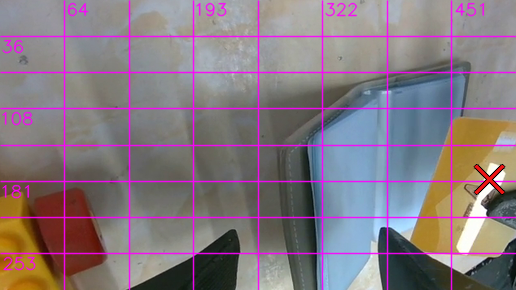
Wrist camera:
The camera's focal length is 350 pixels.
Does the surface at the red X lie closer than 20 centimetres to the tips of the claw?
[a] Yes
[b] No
a
